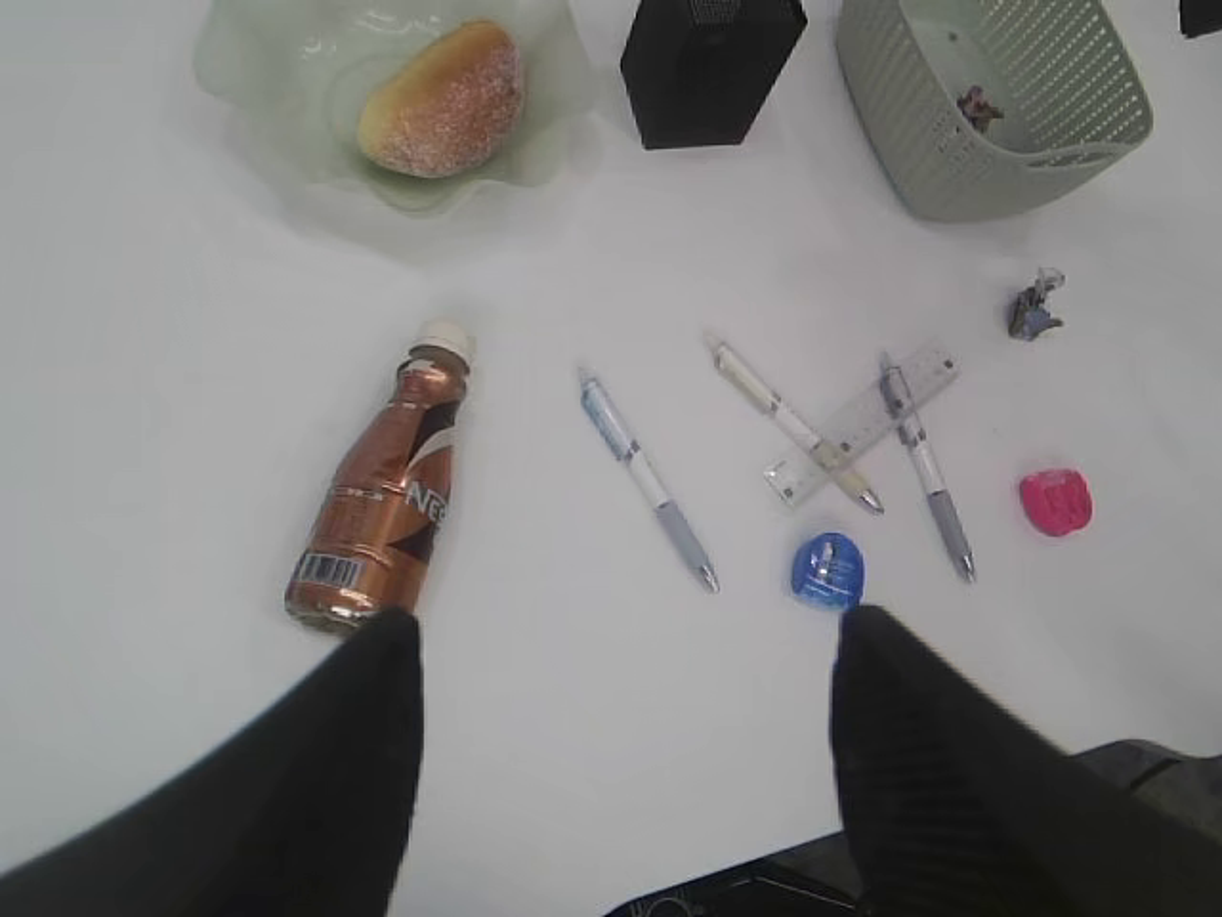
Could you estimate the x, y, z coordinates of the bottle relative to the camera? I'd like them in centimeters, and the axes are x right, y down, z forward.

(-11.2, 6.1, 42.1)

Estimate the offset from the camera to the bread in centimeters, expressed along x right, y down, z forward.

(-9.2, -17.7, 52.6)

